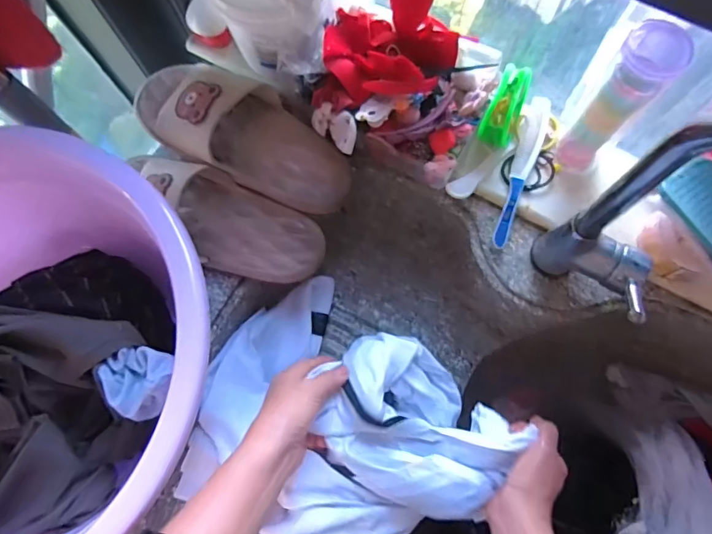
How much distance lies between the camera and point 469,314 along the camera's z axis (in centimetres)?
62.5

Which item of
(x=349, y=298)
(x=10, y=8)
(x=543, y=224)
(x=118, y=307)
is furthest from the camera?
(x=349, y=298)

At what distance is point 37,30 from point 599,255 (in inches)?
22.01

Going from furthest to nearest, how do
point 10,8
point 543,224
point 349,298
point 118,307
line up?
point 349,298, point 543,224, point 118,307, point 10,8

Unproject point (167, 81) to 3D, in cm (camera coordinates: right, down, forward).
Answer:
(-21.7, -21.6, 57.1)

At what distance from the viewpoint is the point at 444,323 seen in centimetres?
63.2

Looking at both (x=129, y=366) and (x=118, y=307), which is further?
(x=118, y=307)

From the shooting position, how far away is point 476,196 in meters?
0.57

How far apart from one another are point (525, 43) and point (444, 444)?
44.2 cm

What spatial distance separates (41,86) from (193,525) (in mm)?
445

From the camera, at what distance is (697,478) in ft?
1.91

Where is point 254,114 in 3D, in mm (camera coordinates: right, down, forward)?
(-115, -174, 557)

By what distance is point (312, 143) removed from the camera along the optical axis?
0.55m

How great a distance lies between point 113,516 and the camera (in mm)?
356

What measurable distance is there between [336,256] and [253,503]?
330 mm

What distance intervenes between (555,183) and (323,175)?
0.887ft

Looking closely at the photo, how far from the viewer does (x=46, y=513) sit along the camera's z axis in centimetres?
42.1

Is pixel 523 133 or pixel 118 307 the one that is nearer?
pixel 118 307

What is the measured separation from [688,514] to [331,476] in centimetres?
44.4

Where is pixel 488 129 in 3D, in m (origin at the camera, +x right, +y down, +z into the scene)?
(0.145, -0.150, 0.522)

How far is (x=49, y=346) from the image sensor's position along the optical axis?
1.396 ft

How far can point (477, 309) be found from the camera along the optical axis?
0.64 meters

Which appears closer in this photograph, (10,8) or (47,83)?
(10,8)
